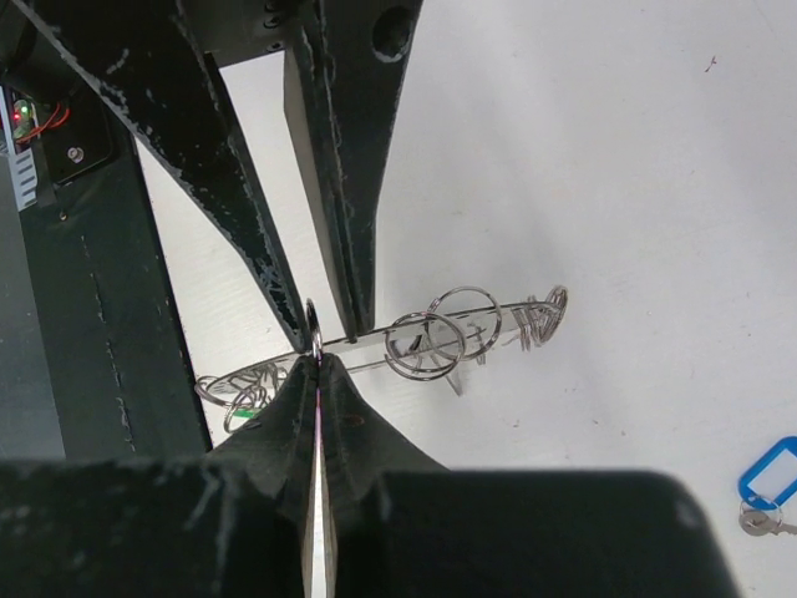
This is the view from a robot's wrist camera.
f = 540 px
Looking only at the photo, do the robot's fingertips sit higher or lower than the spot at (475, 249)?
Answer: In the photo, the robot's fingertips appear lower than the spot at (475, 249).
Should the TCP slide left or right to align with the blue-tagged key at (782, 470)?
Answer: Measured against the claw, the blue-tagged key at (782, 470) lies right.
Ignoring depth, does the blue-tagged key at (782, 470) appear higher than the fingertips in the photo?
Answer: No.
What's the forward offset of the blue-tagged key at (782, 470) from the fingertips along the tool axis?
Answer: Measured along the approach axis, the fingertips are short of the blue-tagged key at (782, 470) by 0.039m.
